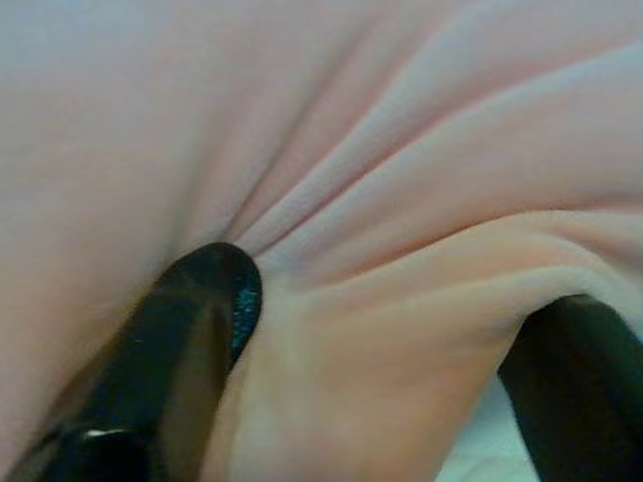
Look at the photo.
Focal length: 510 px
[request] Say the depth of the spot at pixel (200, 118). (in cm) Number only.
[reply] 9.4
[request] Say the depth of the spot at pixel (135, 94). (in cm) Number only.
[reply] 8.9
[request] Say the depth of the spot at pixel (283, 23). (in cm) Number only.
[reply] 9.7
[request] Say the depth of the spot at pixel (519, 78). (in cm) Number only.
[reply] 9.6
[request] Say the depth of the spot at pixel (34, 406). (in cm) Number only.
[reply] 7.2
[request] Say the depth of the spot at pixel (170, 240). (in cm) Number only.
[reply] 9.6
